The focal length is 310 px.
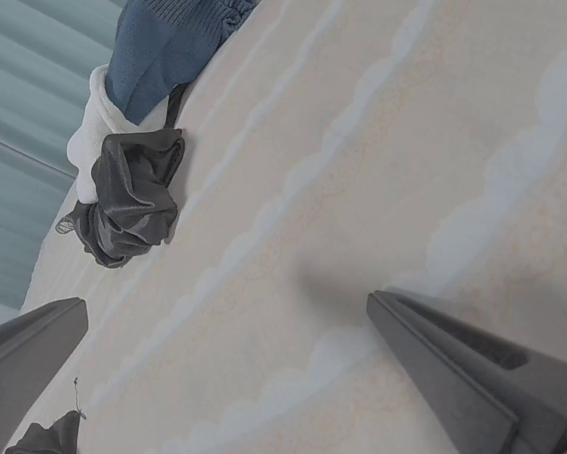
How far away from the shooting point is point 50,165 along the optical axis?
4.709 ft

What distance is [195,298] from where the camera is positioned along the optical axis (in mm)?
187

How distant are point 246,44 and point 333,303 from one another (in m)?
0.251

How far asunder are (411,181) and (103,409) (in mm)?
286

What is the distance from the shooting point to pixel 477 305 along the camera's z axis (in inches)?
3.24

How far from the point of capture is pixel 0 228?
155.2cm

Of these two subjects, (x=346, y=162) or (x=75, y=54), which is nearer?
(x=346, y=162)

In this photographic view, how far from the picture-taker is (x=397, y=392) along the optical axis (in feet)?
0.297

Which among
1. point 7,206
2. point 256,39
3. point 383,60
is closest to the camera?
point 383,60

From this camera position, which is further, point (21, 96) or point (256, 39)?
point (21, 96)

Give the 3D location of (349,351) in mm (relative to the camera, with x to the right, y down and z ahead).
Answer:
(23, 43, 107)

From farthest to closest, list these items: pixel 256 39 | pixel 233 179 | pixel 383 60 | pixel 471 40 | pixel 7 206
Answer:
pixel 7 206, pixel 256 39, pixel 233 179, pixel 383 60, pixel 471 40

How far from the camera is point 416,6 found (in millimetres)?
121

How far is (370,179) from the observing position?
0.122 metres

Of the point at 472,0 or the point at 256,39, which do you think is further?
the point at 256,39

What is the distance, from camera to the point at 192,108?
0.311 meters

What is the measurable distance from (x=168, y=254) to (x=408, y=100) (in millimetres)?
196

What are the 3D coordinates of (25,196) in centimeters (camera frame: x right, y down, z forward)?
(-156.6, -10.7, 149.3)

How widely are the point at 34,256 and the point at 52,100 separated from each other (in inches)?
48.11

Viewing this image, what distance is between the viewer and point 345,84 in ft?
0.479

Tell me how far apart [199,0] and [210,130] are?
161mm

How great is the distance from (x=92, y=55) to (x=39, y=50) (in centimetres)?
28.1

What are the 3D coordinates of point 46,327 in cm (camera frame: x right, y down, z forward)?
(-5.9, 3.0, 6.6)
